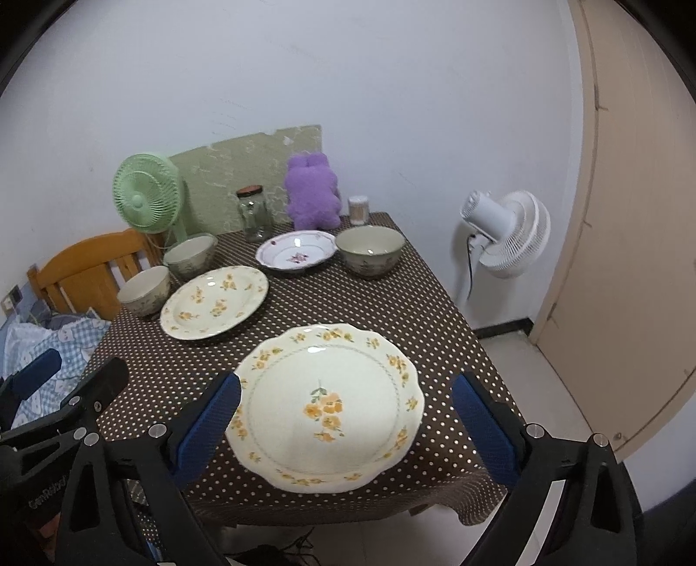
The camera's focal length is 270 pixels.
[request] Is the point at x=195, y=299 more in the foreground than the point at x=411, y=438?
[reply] Nope
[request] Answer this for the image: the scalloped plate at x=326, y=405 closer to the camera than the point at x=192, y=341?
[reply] Yep
